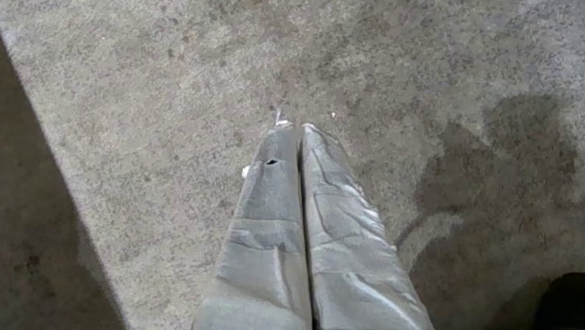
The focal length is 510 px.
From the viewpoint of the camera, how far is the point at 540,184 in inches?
21.36

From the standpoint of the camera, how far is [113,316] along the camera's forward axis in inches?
21.20

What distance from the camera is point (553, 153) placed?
0.538 metres

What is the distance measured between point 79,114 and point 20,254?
167 millimetres

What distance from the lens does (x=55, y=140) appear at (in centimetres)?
50.5

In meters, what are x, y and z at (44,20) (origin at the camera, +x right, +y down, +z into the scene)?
(-0.248, -0.144, 0.486)

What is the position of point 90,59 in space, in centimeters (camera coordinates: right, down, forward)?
(-20.4, -10.6, 49.5)

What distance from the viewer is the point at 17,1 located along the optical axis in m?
0.482

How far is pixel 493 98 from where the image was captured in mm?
525

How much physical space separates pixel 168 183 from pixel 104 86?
117mm

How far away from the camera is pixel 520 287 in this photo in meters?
0.560

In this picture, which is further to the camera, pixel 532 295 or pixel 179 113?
pixel 532 295

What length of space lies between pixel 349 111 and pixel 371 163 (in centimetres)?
5.8

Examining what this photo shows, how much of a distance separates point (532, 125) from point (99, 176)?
17.50 inches

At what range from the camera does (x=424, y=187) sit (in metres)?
0.536

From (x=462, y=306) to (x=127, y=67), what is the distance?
0.432 meters

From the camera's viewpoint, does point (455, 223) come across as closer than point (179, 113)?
No

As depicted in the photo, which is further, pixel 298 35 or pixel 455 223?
pixel 455 223

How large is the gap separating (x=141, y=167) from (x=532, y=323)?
0.449 m

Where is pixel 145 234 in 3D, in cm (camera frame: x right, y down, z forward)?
(-15.7, 7.3, 52.6)

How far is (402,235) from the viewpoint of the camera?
21.44 inches
